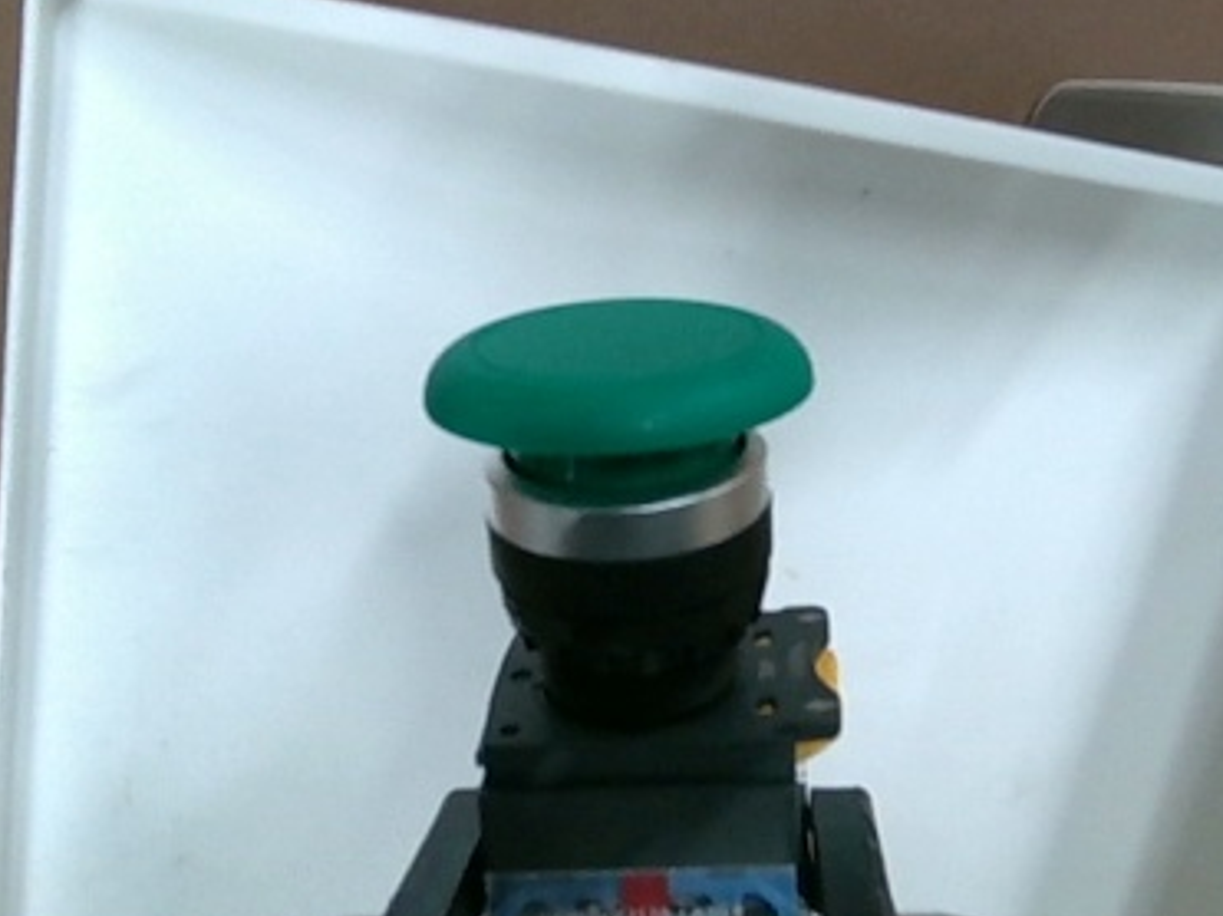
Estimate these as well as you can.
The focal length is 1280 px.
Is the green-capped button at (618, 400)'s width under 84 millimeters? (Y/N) Y
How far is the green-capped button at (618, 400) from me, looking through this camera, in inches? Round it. 5
